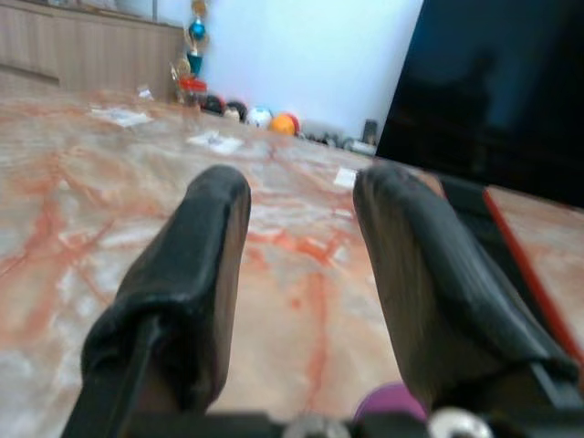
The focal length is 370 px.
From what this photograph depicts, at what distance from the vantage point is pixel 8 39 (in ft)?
3.25

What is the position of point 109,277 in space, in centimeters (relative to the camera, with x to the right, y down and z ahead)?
(-15.6, 5.3, 31.1)

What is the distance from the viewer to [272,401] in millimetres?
240

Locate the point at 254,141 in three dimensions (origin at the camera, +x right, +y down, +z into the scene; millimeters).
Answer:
(-81, -156, 782)

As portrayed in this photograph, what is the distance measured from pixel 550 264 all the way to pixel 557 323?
0.15m

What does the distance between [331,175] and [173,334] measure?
2.096ft

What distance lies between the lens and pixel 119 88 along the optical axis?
3.887 feet

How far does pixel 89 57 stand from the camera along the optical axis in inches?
41.50

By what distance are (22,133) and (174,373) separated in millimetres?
653

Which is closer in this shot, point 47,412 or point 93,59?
point 47,412

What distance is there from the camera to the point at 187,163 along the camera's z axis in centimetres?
58.9

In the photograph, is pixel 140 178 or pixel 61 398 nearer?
pixel 61 398

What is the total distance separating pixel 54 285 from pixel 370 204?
0.29 meters

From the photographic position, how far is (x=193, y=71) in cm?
144.6

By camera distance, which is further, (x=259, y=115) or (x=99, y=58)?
(x=259, y=115)

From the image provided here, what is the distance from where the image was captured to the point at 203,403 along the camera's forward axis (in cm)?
7.9

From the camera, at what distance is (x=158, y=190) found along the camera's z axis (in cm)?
48.2

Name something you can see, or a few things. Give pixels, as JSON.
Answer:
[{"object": "purple cup", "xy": [392, 398]}]
